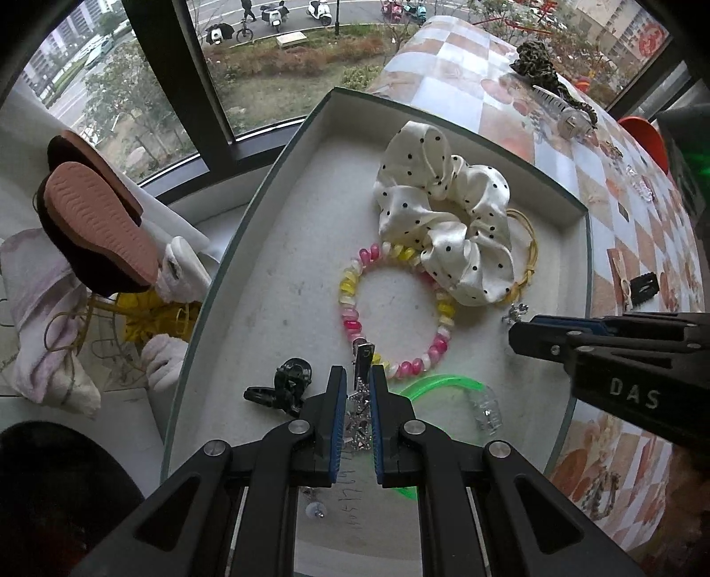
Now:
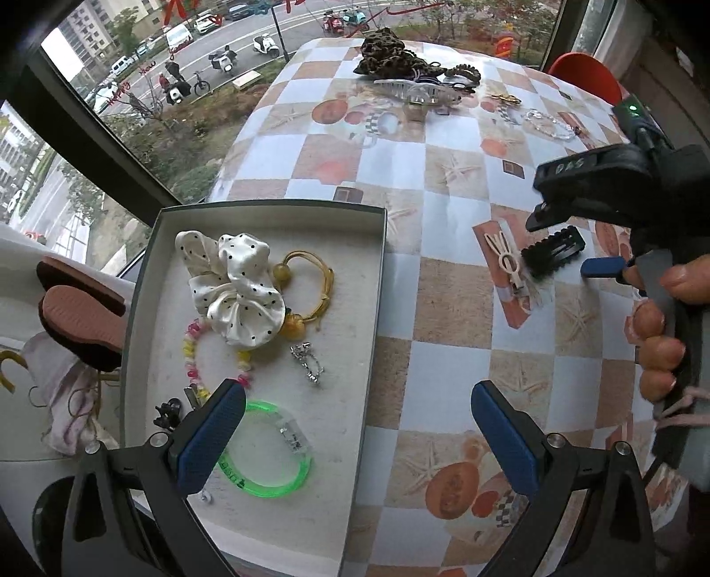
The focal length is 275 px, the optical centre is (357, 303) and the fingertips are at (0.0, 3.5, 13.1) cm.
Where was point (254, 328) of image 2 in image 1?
[488, 280]
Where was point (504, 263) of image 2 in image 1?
[623, 286]
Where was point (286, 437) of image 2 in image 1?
[491, 421]
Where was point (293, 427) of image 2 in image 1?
[496, 409]
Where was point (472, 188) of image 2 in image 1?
[604, 216]
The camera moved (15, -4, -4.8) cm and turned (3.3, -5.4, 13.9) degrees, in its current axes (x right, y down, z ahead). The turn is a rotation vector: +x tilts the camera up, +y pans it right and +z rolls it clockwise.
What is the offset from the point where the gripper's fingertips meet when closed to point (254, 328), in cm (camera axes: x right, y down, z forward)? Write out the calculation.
In image 1: (488, 280)
Lens distortion: small
With the camera's turn undone = (488, 280) rotated by (-3.3, 5.4, -13.9) degrees = (512, 260)
Shift in x = 512 - 254 = 258 px
Pixels from centre = 512 - 357 = 155 px
Depth = (focal length * move right - pixels from centre * move ahead) / shift = (275 * 15 - 155 * (-4.8)) / 258 = (4125 - (-744)) / 258 = 4869 / 258 = 18.9 cm
Right of the camera ~ -7.5 cm
Down from the camera ~ 1.9 cm
Offset = (right, down, depth) - fingertips = (-7.5, 1.9, 18.9) - (0.0, 3.5, 13.1) = (-7.5, -1.6, 5.8) cm
Would the fingertips close on that exact spot? no
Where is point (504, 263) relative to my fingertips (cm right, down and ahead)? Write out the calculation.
In image 1: (623, 286)
Lens distortion: too large to triangulate
Depth ~ 20.4 cm
Right of the camera ~ 12.3 cm
Down from the camera ~ -3.3 cm
Offset = (right, down, depth) - fingertips = (12.3, -3.3, 20.4) - (0.0, 3.5, 13.1) = (12.3, -6.8, 7.3) cm
Would the fingertips close on that exact spot? no
